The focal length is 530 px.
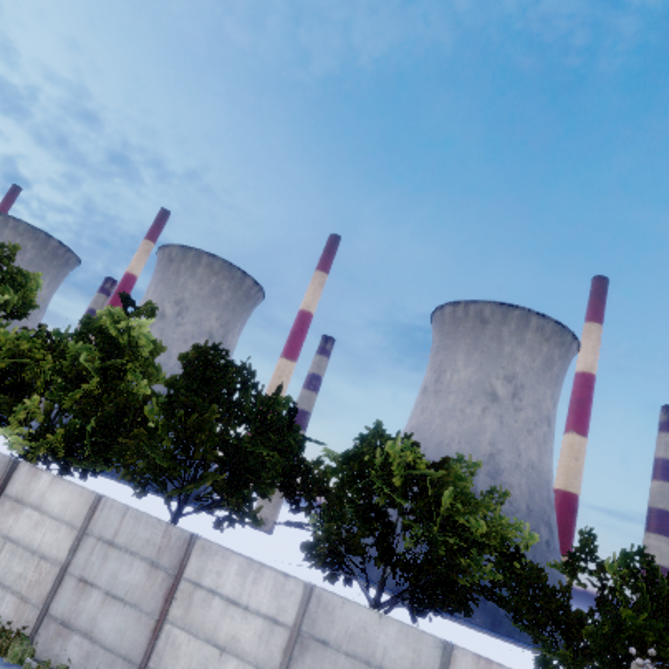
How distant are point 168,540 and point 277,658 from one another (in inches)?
145

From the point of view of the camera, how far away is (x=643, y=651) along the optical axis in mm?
12492

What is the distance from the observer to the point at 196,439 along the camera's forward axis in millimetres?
17530

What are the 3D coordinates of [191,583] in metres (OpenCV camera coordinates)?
(-3.30, 5.69, 12.41)

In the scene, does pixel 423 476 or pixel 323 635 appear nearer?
pixel 323 635

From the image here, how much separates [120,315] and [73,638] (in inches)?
429

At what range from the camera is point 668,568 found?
76.4m

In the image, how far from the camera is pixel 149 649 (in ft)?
39.5

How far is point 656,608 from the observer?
13819 mm

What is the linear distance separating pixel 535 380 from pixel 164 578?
76.5m

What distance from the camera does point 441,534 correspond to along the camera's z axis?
53.4ft

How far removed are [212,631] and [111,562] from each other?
3144mm

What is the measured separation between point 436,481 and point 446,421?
6516cm

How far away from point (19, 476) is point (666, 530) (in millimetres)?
87577

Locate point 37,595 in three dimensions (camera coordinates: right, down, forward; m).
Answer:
(-7.30, 6.37, 13.20)

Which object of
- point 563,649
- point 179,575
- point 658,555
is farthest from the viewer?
point 658,555

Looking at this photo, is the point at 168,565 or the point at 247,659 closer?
the point at 247,659

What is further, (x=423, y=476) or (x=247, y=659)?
(x=423, y=476)

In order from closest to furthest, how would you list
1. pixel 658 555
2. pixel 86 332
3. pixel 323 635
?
pixel 323 635 → pixel 86 332 → pixel 658 555

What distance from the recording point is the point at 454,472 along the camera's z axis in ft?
56.5

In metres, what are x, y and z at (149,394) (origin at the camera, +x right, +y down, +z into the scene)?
(-7.17, 2.32, 20.48)

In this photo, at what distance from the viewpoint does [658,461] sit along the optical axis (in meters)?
82.4

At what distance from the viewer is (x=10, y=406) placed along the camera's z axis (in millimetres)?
18562
